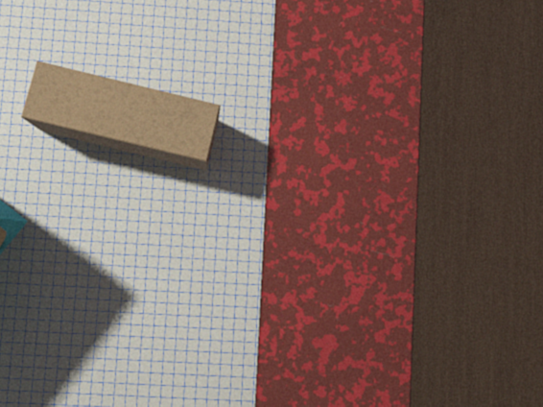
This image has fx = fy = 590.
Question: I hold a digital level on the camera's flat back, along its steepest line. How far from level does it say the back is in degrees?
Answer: 8 degrees

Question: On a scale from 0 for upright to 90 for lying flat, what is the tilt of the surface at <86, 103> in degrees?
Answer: 90 degrees

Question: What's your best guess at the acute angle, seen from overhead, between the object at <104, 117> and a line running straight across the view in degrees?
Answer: 13 degrees

